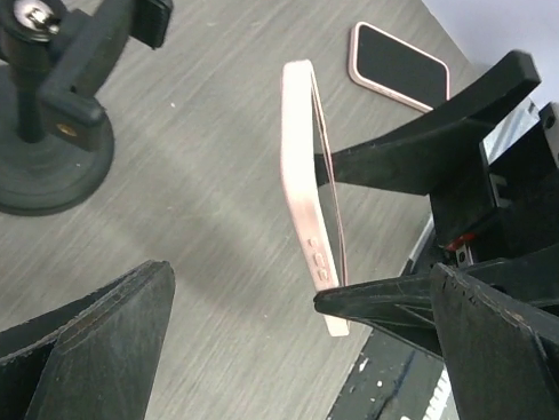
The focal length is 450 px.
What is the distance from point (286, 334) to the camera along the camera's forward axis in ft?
1.344

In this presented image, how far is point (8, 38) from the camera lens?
7.48 inches

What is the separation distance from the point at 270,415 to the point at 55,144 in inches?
10.95

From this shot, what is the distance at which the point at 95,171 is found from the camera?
347 millimetres

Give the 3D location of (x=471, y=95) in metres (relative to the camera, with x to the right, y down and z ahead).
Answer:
(0.095, -0.057, 0.217)

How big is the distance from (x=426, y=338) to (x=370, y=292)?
49 millimetres

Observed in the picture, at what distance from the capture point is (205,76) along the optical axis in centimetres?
41.9

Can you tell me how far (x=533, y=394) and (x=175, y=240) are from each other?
1.080ft

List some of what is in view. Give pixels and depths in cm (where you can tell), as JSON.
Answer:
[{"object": "stand", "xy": [30, 109]}, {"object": "phone", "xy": [312, 223], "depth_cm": 17.2}]

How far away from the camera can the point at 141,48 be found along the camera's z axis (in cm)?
39.6

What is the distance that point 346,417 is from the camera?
422mm

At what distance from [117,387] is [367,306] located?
0.407 feet

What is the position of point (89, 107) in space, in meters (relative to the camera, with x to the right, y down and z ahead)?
(-0.073, -0.040, 0.178)

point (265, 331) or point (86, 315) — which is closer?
point (86, 315)

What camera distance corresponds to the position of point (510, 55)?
0.203 meters

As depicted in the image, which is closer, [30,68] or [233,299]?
[30,68]

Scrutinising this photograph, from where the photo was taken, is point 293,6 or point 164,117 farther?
point 293,6

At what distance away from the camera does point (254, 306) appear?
40.0cm
